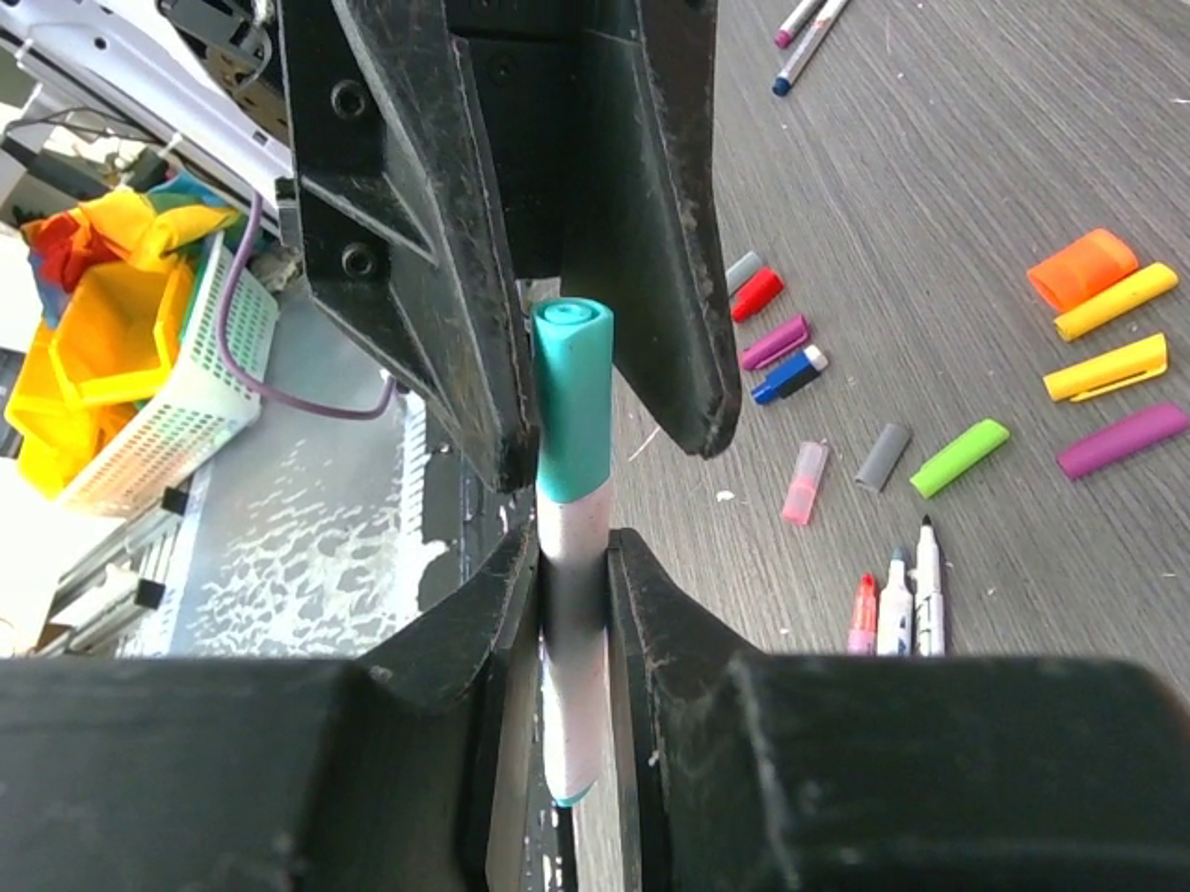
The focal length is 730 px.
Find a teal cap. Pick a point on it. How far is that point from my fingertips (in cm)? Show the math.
Where the fingertips would meet: pixel (574, 542), depth ≈ 14.9 cm
Teal cap: pixel (571, 326), depth ≈ 10.2 cm
Ahead = object depth − fingertip depth = 10.2 − 14.9 = -4.7 cm
Right of the fingertips ≈ 0.0 cm
Down from the fingertips ≈ -3.6 cm
Straight-line distance = √(ahead² + right² + down²) = √((-4.7)² + 0.0² + (-3.6)²) = 5.9 cm
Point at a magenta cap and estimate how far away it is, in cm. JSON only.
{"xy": [1159, 422], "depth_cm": 26.3}
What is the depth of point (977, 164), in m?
0.369
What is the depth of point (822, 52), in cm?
48.0
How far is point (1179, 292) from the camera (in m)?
0.285
